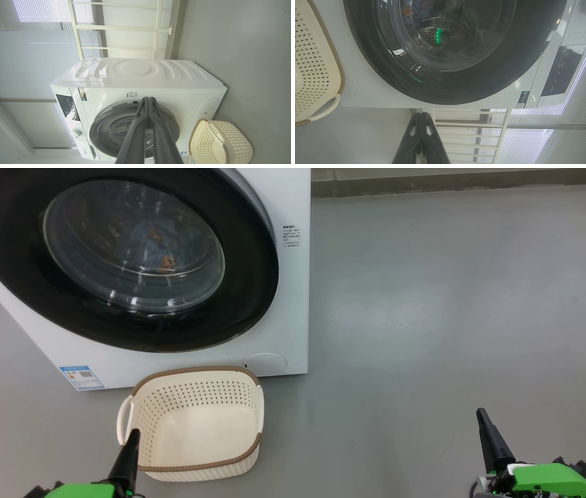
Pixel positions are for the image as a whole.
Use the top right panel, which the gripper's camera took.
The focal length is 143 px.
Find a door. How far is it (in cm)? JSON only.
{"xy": [529, 47], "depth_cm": 30.5}
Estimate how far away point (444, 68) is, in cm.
40.7
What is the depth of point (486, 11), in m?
0.346
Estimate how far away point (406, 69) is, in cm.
39.1
